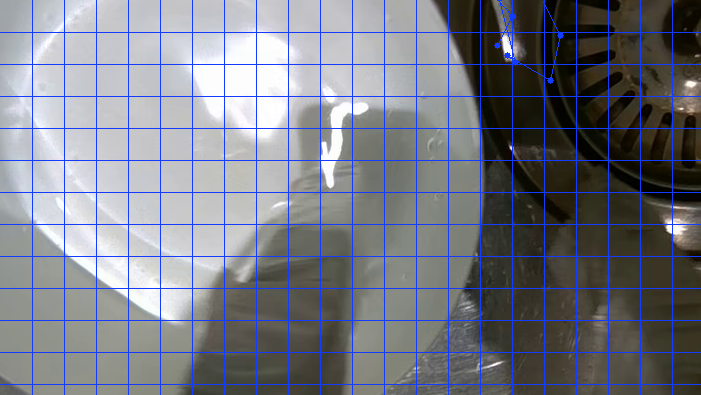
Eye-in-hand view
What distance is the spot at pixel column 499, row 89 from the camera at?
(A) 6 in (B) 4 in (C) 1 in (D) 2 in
(A)
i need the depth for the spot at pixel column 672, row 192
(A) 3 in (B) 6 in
(B)
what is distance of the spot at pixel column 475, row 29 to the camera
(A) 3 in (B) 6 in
(B)
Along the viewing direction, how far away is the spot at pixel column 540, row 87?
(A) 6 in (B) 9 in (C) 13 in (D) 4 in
(A)
